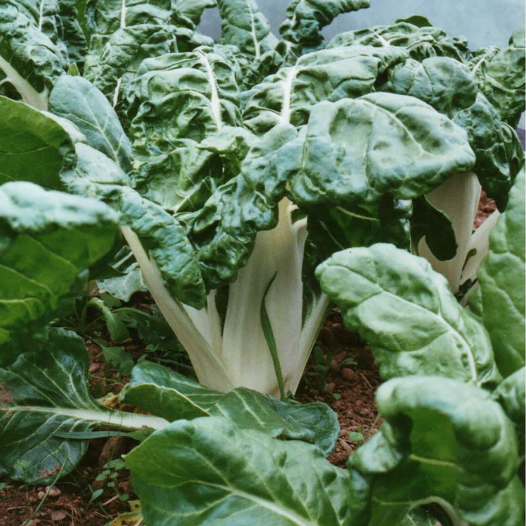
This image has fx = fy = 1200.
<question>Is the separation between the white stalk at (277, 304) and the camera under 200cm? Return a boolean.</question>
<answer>true</answer>
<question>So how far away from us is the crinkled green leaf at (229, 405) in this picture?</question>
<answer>~115.0cm</answer>
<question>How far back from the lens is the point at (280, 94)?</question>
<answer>~127.0cm</answer>
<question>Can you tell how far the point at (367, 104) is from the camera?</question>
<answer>~111.7cm</answer>
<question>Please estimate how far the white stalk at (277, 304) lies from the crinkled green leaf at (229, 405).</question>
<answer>~14.7cm</answer>
